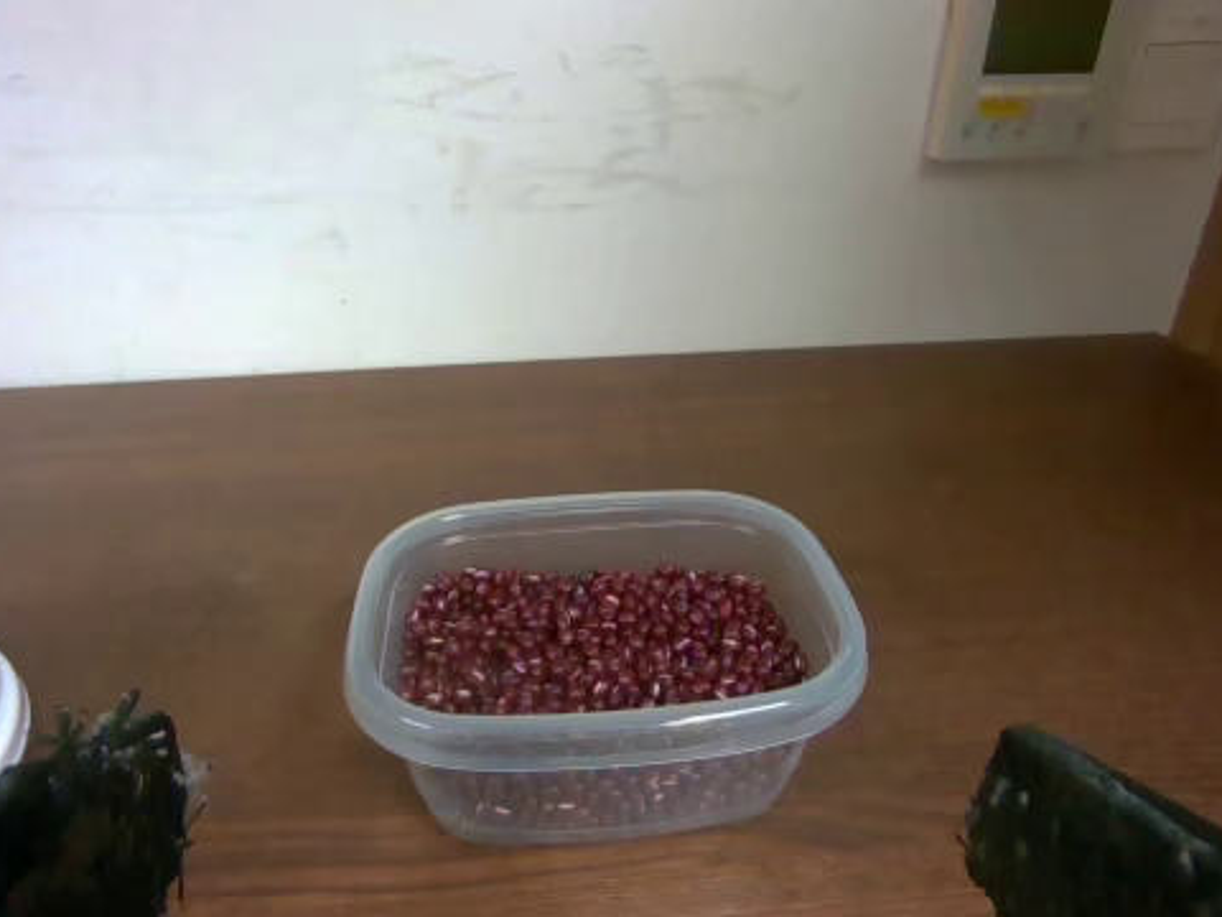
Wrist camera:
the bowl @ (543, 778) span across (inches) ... 6.1
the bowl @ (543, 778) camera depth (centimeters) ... 24.2
